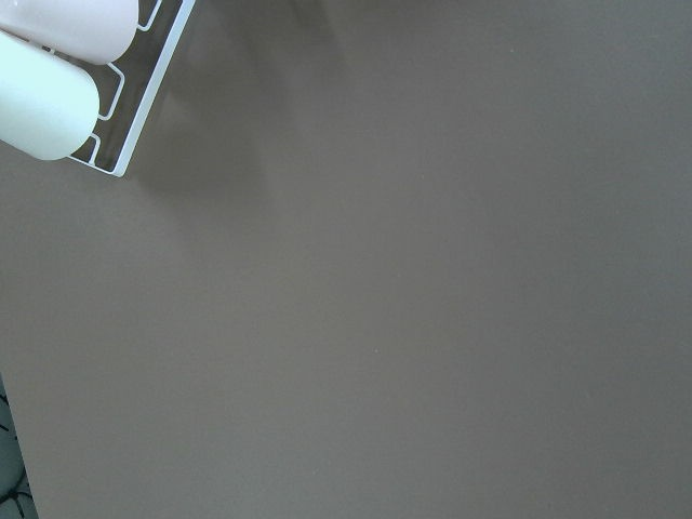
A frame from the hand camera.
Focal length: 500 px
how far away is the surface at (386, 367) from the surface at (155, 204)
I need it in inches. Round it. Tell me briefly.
Between the surface at (155, 204) and the surface at (386, 367), the distance is 10 in.
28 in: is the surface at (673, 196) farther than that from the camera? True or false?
False
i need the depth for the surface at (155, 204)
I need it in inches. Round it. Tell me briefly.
The estimated depth of the surface at (155, 204) from the camera is 17 in.
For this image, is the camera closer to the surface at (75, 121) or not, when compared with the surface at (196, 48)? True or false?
True
